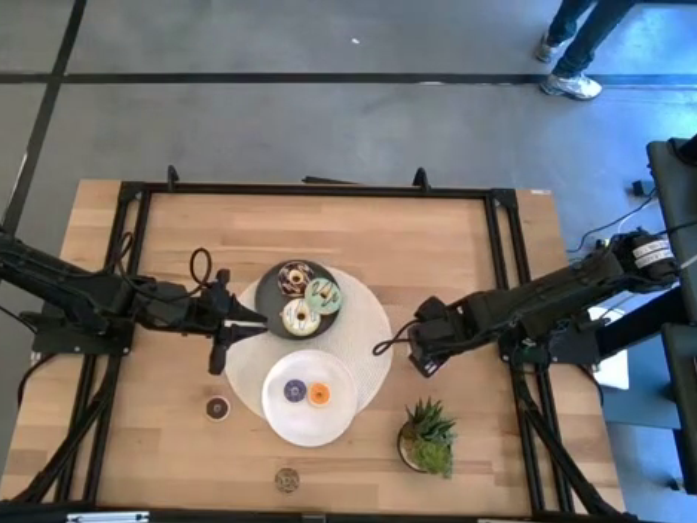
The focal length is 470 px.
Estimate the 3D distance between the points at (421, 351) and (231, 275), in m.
0.356
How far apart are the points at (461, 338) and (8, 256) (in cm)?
71.6
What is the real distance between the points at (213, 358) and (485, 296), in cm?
44.7
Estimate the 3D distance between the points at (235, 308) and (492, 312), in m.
0.423
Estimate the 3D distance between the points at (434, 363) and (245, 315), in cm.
36.8
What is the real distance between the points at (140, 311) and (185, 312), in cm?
7.2
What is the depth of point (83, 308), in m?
0.897
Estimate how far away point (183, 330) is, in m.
0.790
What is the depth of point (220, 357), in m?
0.762
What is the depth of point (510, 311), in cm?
73.2
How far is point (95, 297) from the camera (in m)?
0.745
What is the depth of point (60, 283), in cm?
72.9
